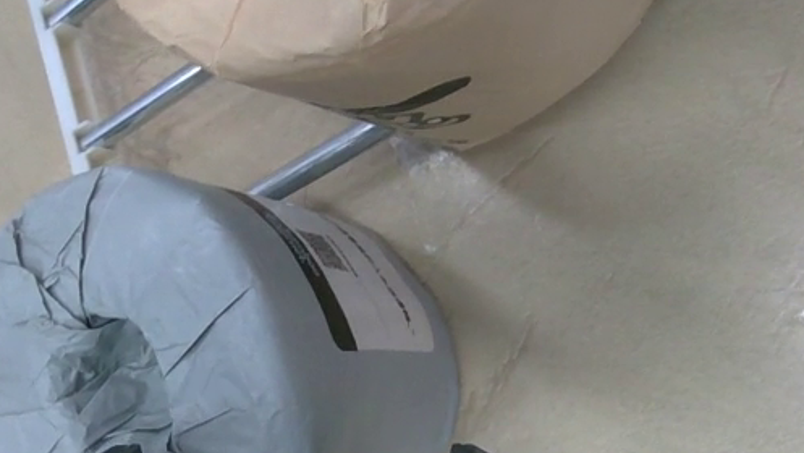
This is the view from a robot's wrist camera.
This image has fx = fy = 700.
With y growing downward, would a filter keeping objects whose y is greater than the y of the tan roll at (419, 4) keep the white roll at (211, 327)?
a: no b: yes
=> b: yes
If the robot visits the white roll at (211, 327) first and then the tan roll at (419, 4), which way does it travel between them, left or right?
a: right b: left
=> a: right
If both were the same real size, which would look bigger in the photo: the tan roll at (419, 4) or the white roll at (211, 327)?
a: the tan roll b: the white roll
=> a: the tan roll
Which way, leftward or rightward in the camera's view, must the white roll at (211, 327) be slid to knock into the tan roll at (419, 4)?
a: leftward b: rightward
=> b: rightward
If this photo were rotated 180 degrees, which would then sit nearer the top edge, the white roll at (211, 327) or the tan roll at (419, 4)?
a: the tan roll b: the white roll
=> b: the white roll
